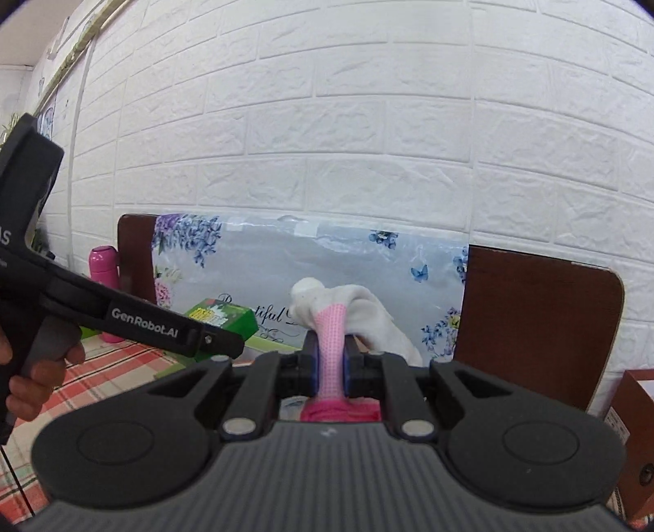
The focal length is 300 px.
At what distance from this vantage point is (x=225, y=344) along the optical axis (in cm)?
16.6

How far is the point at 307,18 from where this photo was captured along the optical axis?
1.084 ft

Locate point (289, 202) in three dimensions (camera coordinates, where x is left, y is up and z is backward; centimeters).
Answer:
(4.9, 8.1, -38.7)

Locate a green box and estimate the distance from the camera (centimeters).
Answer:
(223, 317), 21.3 centimeters

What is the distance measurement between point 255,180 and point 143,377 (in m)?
0.361

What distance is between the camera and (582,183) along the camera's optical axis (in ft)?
0.806

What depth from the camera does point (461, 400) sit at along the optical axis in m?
0.063

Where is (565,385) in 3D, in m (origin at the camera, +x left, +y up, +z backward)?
(-0.286, -0.145, -0.259)

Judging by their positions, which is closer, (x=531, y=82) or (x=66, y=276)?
(x=66, y=276)

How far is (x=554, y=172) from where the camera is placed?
0.847 feet

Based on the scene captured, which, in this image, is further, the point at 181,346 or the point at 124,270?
the point at 124,270

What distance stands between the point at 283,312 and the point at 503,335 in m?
0.270

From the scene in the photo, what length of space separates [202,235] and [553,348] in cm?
48.8

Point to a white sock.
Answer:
(360,313)

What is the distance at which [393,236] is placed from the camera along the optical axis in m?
0.325

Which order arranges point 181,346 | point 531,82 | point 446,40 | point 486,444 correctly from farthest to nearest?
point 446,40, point 531,82, point 181,346, point 486,444

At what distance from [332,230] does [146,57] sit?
0.598 meters

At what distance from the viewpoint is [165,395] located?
67 millimetres

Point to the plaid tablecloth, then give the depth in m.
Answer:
(110, 368), 0.407 m

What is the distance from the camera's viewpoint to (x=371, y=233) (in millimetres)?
334
